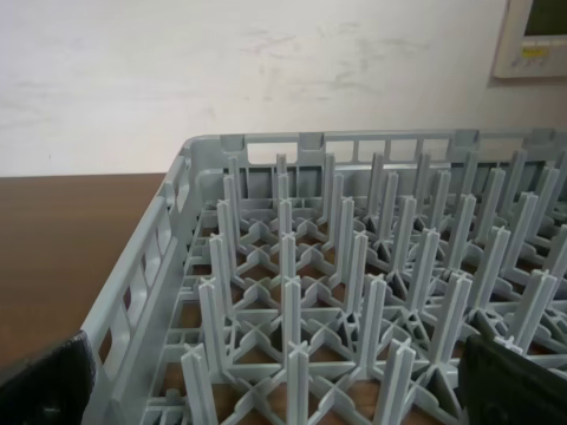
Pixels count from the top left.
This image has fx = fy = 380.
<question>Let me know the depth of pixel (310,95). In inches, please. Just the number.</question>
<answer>23.0</answer>
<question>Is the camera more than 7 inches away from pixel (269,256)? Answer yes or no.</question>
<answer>Yes.</answer>
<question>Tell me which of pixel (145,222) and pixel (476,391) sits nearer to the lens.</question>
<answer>pixel (476,391)</answer>
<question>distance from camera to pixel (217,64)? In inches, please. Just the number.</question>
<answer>21.9</answer>
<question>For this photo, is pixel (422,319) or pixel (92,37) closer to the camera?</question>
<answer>pixel (422,319)</answer>
